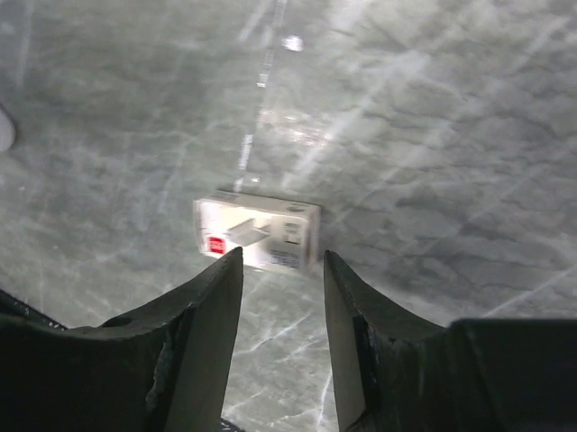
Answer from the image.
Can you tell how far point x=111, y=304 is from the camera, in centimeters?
25.2 cm
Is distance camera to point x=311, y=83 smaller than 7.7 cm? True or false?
false
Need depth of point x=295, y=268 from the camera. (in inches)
6.4 in
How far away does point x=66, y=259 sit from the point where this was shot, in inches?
9.8 in
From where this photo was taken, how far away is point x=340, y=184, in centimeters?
15.5 cm
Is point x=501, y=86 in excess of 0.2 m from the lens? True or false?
false
